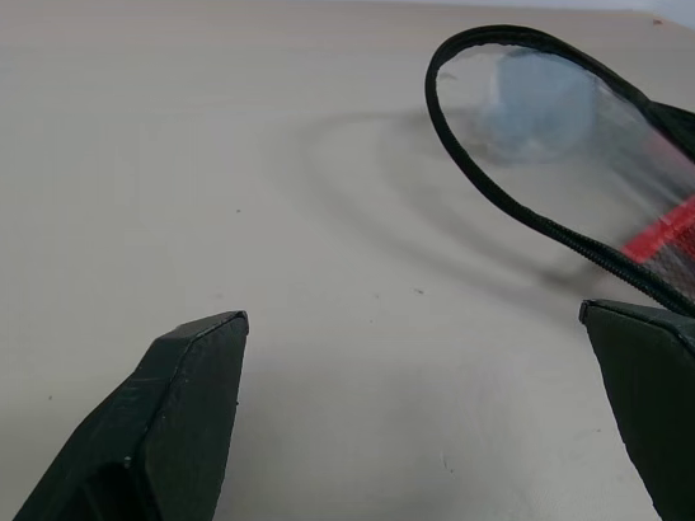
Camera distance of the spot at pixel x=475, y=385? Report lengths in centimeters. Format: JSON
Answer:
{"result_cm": 16.4}
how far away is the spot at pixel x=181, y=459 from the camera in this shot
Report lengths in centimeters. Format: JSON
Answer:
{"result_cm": 6.8}
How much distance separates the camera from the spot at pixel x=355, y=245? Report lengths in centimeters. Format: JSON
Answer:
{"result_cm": 21.4}
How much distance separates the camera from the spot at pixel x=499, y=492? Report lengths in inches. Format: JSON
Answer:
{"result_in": 5.4}
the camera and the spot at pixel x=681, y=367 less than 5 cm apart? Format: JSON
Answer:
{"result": false}
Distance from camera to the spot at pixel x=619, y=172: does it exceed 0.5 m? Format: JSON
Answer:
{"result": false}
